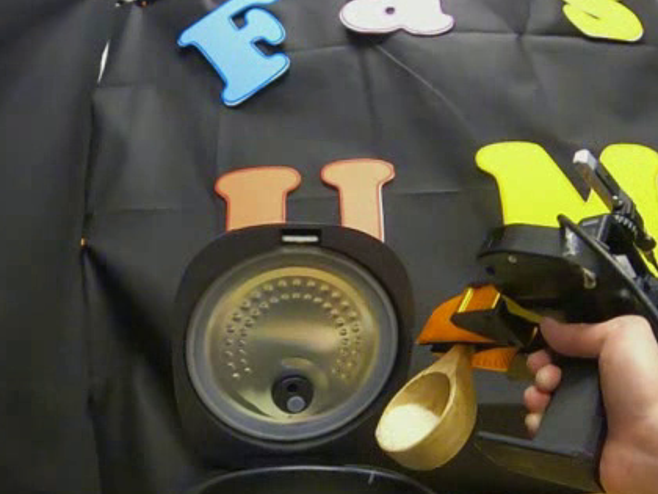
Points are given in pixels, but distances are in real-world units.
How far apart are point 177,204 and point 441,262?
0.49 metres

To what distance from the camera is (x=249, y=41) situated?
995 millimetres

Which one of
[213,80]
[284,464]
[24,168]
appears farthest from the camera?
[213,80]

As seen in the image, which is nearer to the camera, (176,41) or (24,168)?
(24,168)

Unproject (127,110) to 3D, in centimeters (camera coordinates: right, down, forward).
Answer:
(-41.3, -36.1, 99.9)

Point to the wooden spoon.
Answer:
(433, 411)

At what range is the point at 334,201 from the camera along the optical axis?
864 mm

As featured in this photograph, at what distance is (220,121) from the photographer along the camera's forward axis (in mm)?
970

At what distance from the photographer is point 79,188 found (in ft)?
3.04

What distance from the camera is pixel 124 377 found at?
84.4cm

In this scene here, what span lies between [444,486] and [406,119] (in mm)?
700

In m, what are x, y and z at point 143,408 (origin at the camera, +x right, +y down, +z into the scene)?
(-0.341, 0.336, 0.827)

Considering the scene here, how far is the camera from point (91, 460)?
806mm

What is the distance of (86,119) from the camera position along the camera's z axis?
97.5cm

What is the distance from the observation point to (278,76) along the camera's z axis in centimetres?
96.0

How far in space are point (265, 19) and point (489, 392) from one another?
93.3 cm

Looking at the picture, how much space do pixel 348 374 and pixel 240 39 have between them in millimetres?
873

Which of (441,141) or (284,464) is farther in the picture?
(441,141)
